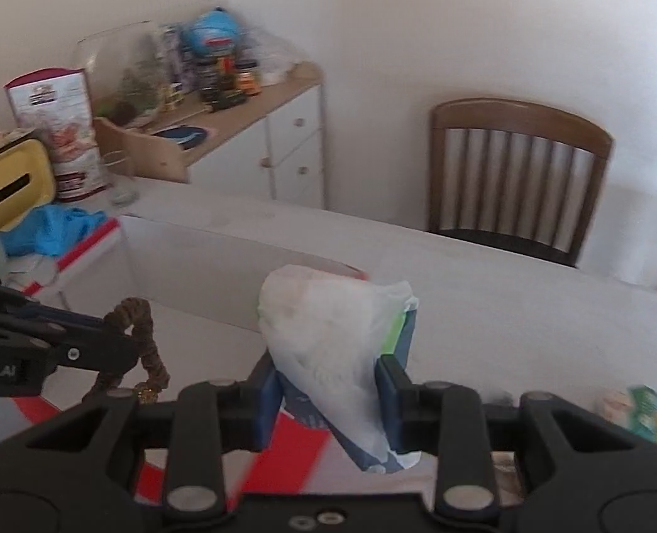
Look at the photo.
Q: I need to know: is the point at x=246, y=83 nearer the camera than the point at x=510, y=331 is? Yes or no?
A: No
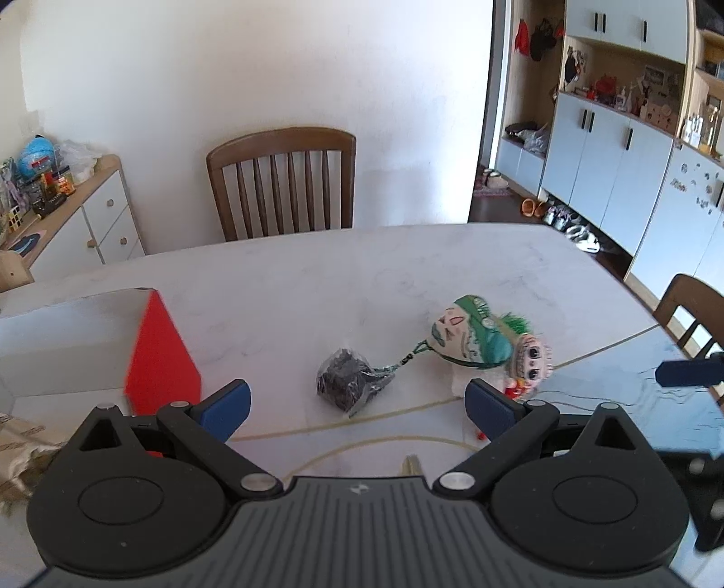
Q: I need to know: is the point at x=387, y=124 nearer the camera than the point at x=366, y=15 is? Yes or no?
A: No
